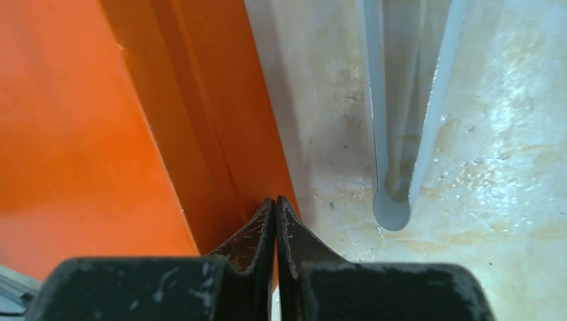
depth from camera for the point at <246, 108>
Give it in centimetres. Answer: Approximately 14.5 cm.
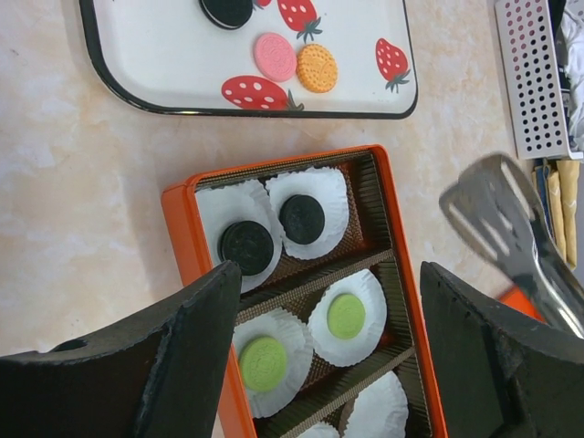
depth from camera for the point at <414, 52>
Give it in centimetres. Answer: Approximately 50.3 cm.
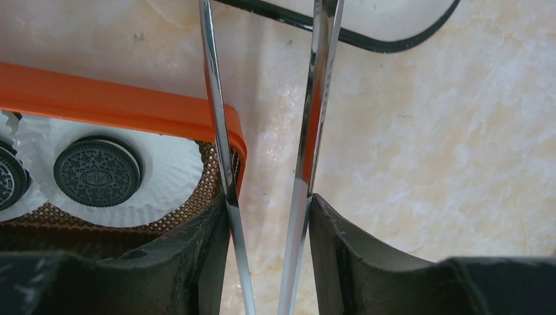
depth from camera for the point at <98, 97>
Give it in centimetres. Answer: Approximately 13.9 cm.
